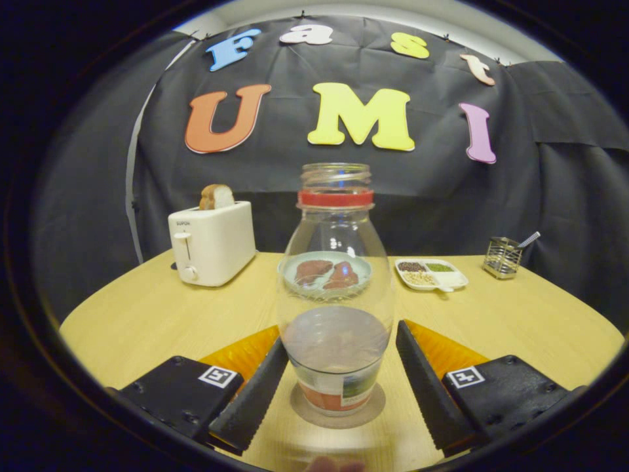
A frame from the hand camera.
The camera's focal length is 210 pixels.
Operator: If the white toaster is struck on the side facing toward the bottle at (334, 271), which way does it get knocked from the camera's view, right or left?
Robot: left
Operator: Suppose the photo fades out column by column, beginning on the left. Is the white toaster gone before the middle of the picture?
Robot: yes
